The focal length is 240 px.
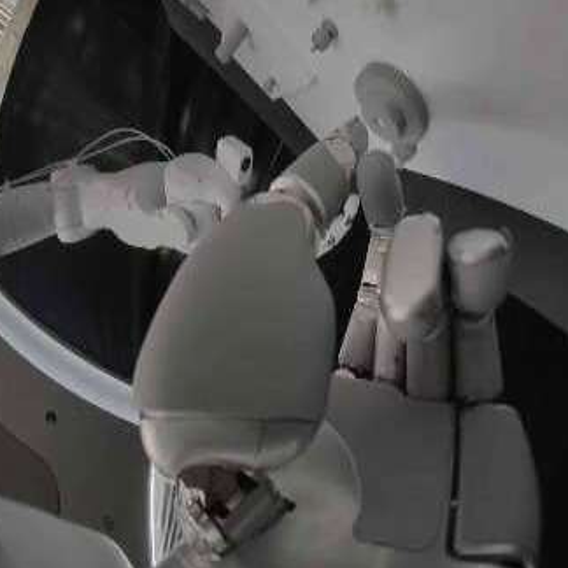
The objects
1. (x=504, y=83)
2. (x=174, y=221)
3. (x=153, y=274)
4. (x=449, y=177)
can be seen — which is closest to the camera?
(x=504, y=83)

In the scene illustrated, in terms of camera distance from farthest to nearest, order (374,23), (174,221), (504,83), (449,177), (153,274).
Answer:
(153,274) → (174,221) → (449,177) → (374,23) → (504,83)

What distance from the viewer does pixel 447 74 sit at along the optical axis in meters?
0.087

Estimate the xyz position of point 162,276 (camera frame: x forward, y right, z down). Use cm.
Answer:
(141.8, -76.5, -2.1)

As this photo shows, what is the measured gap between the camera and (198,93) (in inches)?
44.58

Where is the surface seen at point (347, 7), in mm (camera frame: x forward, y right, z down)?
(98, 32, -131)

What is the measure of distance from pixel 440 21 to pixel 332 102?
17.1 centimetres

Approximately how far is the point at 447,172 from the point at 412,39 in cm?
11.0

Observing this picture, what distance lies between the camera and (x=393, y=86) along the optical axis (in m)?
0.116

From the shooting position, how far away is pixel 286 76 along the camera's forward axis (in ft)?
0.734

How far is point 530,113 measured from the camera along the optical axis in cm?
6.0

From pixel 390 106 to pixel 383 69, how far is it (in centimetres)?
2.1

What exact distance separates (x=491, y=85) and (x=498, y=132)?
29 millimetres

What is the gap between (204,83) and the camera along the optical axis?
3.647ft

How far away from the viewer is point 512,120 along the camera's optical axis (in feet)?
0.237

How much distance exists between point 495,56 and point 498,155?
0.201 ft

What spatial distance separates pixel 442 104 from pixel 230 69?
45.5 cm

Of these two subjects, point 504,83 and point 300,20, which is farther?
point 300,20

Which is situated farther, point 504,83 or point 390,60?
point 390,60

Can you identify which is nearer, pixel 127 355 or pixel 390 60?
pixel 390 60

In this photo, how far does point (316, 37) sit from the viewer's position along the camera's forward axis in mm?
125

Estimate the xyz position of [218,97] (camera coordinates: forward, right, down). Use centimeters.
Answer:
(116.8, -40.8, -82.4)

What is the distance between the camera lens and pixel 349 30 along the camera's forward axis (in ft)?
0.373
